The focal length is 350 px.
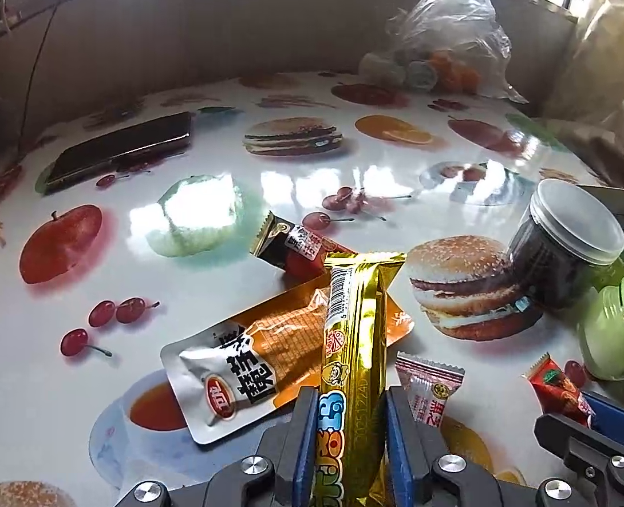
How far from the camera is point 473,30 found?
366 mm

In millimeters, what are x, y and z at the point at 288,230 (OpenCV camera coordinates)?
(-14, -13, 200)

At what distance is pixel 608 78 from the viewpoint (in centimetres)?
49.2

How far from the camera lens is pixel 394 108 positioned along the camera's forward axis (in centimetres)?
39.0

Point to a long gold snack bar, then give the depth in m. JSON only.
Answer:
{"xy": [353, 347], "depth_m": 0.115}

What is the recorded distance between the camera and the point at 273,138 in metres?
0.32

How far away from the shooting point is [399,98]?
0.42 metres

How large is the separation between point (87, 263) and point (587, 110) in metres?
0.89

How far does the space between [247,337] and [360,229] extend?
0.355ft

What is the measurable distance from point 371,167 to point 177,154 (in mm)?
174

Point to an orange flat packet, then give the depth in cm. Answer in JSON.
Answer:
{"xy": [259, 358], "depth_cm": 15.7}

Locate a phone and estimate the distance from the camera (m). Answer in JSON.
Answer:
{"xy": [121, 150], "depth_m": 0.301}

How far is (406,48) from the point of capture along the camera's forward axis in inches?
16.34

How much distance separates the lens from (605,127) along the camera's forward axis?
516 millimetres

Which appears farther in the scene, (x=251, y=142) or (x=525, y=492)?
(x=251, y=142)

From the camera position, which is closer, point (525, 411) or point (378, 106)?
point (525, 411)

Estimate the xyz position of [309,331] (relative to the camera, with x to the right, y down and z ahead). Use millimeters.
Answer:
(-1, 38, 167)

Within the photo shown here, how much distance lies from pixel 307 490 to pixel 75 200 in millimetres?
304

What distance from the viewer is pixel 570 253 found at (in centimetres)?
15.9

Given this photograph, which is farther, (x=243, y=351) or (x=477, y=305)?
(x=477, y=305)

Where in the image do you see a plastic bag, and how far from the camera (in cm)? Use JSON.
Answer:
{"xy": [441, 39], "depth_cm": 38.9}
